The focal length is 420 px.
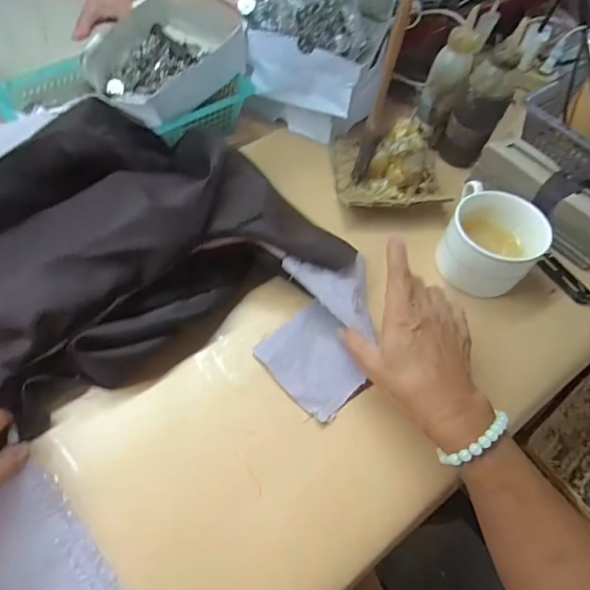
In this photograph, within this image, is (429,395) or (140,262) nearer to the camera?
(429,395)

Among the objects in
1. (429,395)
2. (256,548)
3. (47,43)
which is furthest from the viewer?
(47,43)

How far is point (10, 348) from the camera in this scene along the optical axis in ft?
1.002

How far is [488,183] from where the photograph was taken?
1.632 feet

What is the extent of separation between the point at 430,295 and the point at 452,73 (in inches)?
10.93

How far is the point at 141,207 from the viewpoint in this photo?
1.076ft

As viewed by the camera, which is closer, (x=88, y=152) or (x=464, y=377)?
(x=464, y=377)

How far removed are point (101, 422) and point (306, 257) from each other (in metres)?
0.225

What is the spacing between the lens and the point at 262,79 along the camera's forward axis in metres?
0.487

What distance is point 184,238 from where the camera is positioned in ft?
1.143

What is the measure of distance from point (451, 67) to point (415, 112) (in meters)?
0.067

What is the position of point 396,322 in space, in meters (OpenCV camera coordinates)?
(0.076, 0.021, 0.325)

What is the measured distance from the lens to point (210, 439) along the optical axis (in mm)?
360

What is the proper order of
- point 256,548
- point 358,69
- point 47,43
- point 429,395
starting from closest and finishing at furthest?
1. point 429,395
2. point 256,548
3. point 358,69
4. point 47,43

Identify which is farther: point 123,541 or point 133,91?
point 133,91

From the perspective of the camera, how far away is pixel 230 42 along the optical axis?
46.5 cm

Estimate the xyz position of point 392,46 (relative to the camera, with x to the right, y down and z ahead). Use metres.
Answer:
(0.089, -0.231, 0.414)

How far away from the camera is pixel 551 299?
0.439 metres

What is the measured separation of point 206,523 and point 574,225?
45.0 centimetres

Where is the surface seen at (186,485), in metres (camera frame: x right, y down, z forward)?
(-0.092, 0.163, 0.349)

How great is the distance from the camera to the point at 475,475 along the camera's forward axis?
28.6 centimetres

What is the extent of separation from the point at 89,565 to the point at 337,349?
0.252 metres

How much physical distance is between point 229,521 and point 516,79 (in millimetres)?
644
